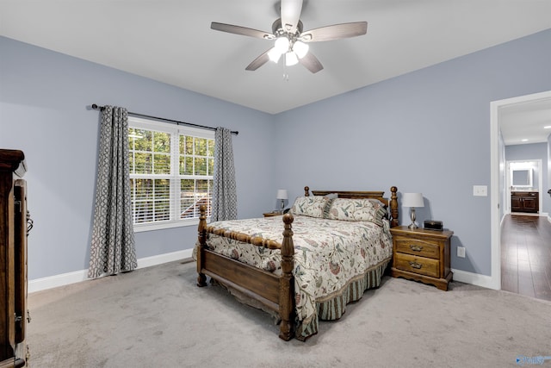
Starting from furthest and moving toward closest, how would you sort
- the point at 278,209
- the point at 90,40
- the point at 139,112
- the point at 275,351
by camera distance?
the point at 278,209 → the point at 139,112 → the point at 90,40 → the point at 275,351

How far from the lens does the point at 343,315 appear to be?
2.32 meters

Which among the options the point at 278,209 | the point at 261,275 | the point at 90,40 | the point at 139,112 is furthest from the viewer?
the point at 278,209

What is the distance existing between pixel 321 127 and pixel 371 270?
107 inches

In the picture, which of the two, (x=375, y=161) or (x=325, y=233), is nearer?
(x=325, y=233)

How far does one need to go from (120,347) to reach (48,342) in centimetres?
59

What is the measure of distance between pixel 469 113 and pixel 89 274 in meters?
5.05

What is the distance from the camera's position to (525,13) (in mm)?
2363

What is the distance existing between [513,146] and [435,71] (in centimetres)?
901

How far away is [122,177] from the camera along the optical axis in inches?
132

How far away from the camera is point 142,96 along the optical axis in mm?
3703

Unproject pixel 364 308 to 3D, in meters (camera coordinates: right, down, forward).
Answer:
(0.86, 1.20, 2.47)

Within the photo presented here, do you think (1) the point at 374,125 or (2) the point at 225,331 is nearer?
(2) the point at 225,331

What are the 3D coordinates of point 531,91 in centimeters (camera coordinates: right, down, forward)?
(271, -97, 269)

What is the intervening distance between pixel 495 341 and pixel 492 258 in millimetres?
1331

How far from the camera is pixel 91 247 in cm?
319

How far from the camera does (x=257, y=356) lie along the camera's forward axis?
5.88 ft

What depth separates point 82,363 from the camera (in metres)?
1.73

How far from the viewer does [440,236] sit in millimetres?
2859

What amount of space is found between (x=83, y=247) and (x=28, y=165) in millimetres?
1116

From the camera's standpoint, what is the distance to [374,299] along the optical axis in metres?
2.66

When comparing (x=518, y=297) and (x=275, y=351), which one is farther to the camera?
(x=518, y=297)

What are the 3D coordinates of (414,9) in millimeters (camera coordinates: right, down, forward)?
(1249, -1563, 2291)
